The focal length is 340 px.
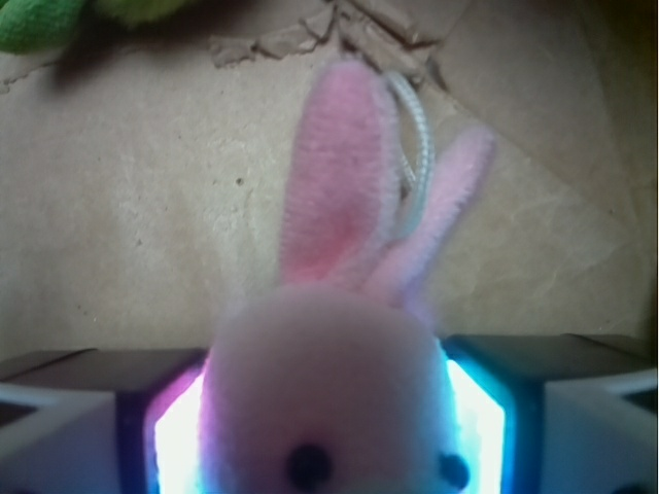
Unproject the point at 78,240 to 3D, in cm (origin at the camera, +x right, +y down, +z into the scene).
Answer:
(-4.6, -0.2, 6.4)

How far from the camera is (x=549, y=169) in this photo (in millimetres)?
65

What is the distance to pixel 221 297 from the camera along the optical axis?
0.06 meters

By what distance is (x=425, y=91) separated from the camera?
6.3cm

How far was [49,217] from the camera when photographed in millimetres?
63

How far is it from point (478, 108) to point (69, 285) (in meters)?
0.09

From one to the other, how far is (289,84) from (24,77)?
0.05m

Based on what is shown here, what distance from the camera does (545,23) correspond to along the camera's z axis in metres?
0.06

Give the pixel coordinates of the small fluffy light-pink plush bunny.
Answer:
(335,391)

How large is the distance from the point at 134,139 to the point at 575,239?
8.9 centimetres

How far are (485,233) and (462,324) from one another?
1.8 centimetres

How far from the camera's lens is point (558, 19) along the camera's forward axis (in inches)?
2.52

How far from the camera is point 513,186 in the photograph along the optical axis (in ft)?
0.21

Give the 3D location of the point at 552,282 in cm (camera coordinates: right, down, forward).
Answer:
(4.8, 0.6, 6.5)

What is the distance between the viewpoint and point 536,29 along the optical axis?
6.4 cm
